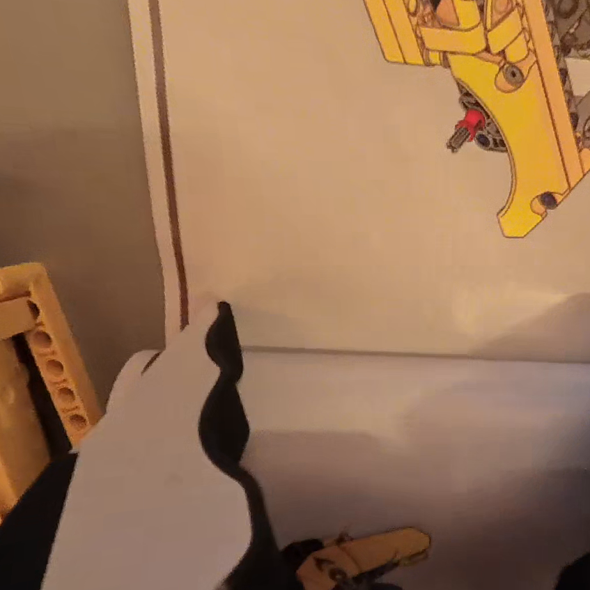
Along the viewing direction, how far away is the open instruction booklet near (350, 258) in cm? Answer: 14.8
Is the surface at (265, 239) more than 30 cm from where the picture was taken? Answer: No.
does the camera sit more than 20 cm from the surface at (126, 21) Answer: No.
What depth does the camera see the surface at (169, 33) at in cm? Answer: 15.0
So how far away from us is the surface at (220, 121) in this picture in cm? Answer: 15.0
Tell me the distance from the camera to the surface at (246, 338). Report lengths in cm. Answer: 16.0
